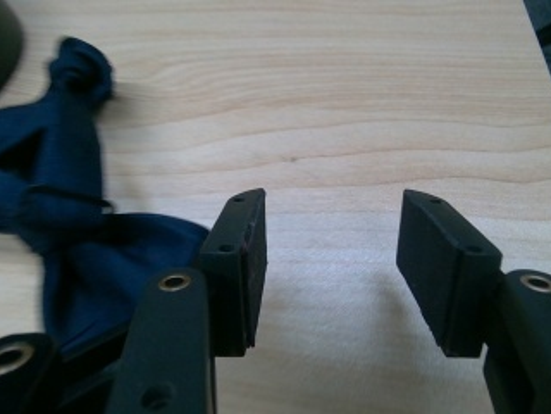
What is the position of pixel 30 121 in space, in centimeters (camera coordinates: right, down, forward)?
(-7.8, -2.7, 12.5)

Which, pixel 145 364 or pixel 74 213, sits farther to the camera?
pixel 74 213

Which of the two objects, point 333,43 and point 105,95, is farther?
point 333,43

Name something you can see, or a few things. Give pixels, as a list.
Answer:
- bow tie [49, 199]

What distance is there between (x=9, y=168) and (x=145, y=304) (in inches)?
3.51

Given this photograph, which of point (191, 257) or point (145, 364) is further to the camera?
point (191, 257)

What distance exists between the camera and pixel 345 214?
0.13m

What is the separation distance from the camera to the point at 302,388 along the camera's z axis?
10.3 cm

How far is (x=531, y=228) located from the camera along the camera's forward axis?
0.12m

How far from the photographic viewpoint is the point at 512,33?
174 mm

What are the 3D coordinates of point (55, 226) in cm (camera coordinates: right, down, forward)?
(-5.8, 0.5, 10.4)

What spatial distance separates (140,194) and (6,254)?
0.157 ft

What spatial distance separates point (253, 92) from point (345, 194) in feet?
0.22

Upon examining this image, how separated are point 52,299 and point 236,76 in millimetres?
116

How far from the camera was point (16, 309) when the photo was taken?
12.3 cm

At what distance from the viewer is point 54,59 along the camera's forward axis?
0.452 ft

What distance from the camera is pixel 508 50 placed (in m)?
0.17

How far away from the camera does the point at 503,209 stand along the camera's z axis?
125 mm
